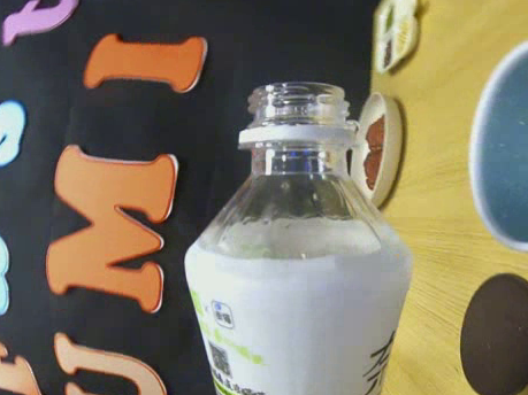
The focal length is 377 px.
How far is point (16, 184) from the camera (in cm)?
67.4
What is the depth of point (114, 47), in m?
0.67
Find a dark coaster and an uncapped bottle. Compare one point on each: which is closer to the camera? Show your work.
Dark coaster: at (503, 336), depth: about 20.6 cm
Uncapped bottle: at (299, 331), depth: about 8.0 cm
Comparison: 8.0 < 20.6
Answer: uncapped bottle
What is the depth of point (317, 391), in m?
0.09
